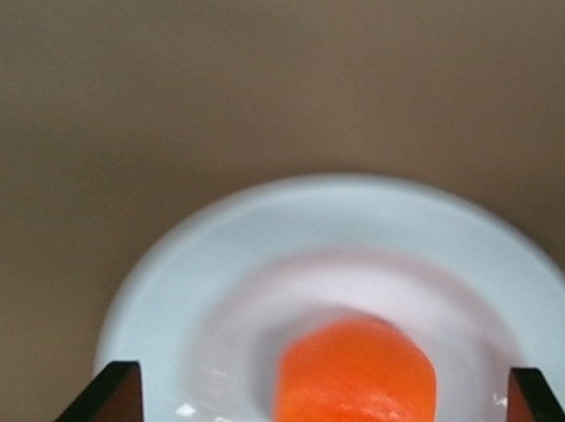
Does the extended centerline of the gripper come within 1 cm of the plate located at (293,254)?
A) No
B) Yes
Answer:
A
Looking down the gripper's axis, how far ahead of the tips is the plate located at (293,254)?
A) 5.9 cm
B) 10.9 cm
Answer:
B
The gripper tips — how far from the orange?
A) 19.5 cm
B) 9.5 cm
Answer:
B
